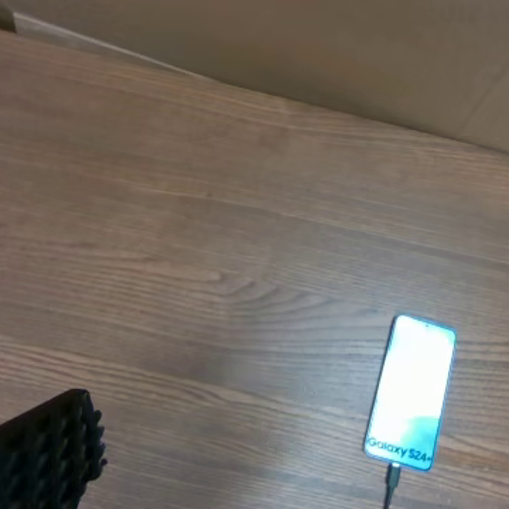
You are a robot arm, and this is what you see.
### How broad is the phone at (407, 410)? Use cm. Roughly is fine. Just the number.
8

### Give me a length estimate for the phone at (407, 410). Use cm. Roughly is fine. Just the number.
16

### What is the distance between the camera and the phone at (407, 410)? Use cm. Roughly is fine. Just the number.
50

